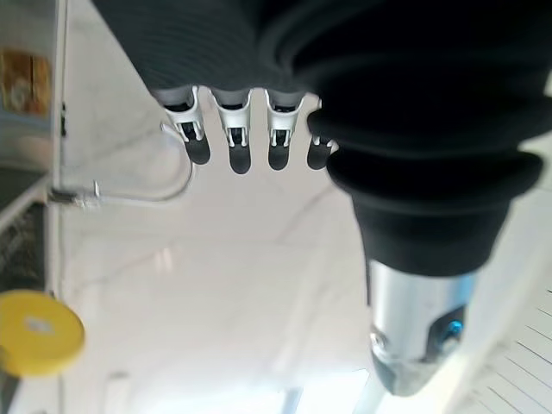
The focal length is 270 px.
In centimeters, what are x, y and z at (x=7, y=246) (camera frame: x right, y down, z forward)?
(-55.4, 5.0, 53.8)

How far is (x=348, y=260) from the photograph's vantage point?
1188 mm

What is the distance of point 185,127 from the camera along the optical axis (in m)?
0.150

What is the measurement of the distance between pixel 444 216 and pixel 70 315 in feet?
2.338

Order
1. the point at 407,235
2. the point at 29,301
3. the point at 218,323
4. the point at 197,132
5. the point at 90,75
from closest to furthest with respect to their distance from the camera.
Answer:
the point at 407,235 < the point at 197,132 < the point at 29,301 < the point at 90,75 < the point at 218,323

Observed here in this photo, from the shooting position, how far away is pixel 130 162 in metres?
0.713

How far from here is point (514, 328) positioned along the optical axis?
149.1 cm

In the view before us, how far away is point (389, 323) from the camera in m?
0.065

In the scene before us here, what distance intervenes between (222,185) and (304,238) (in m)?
0.391

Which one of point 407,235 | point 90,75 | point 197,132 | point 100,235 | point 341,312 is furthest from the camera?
point 341,312

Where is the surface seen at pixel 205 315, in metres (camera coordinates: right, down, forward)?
(-0.276, 0.349, 0.994)

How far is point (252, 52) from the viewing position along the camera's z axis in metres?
0.058

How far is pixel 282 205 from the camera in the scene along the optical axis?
0.948m

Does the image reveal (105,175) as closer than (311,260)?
Yes

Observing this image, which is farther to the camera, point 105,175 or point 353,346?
point 353,346

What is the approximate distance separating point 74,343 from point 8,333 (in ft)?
0.347

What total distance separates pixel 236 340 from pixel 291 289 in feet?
1.003

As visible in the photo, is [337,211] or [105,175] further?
[337,211]

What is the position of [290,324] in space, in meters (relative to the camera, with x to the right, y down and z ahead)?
(0.048, 0.464, 1.195)

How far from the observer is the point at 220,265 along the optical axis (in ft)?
3.083

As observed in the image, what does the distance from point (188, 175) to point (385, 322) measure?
79.4cm

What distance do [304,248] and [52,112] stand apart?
0.833m

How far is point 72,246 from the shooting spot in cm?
72.8
